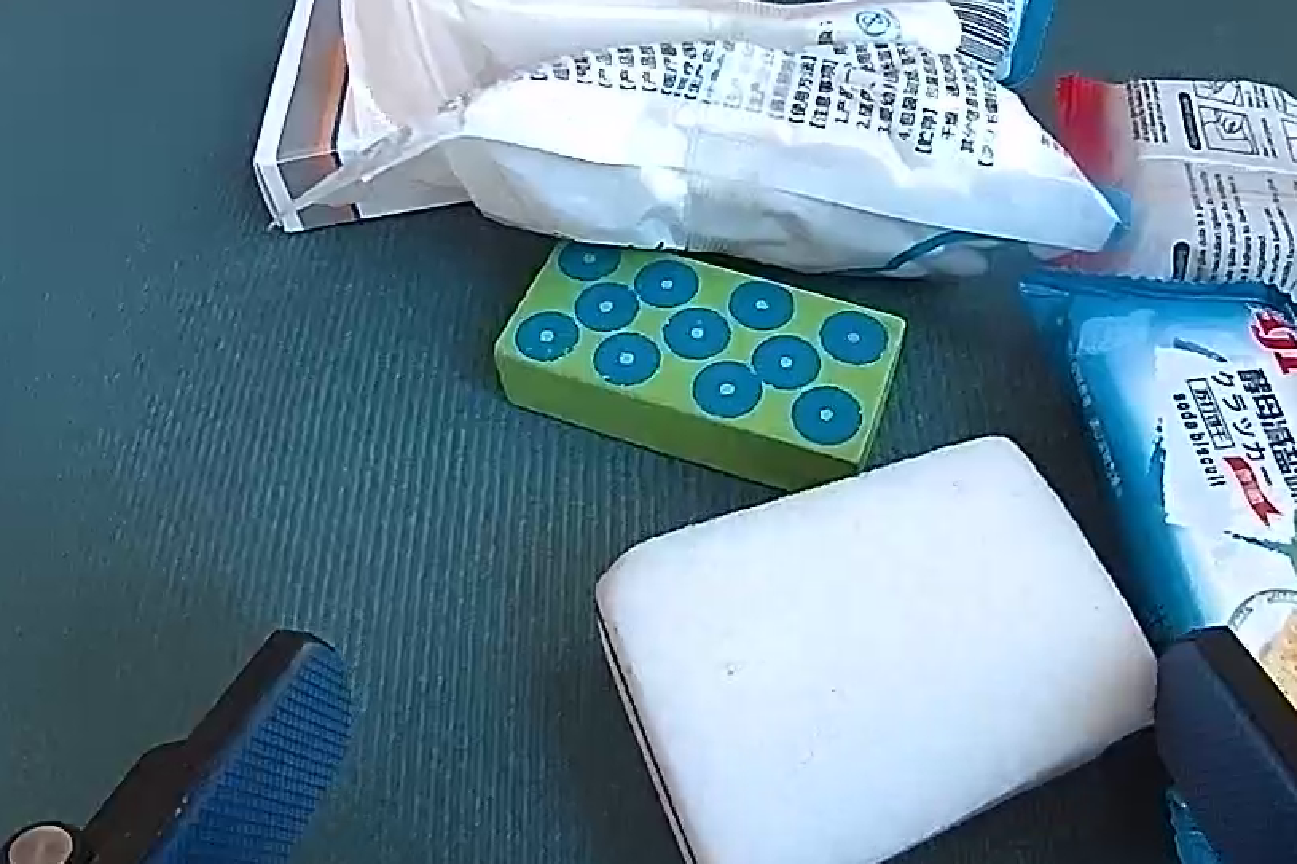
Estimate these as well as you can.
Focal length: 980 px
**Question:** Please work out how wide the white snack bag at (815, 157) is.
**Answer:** The white snack bag at (815, 157): about 3.4 cm.

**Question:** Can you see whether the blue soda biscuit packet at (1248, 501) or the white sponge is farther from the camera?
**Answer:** The blue soda biscuit packet is more distant.

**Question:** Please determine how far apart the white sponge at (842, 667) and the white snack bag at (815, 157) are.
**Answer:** Looks like 7.5 cm.

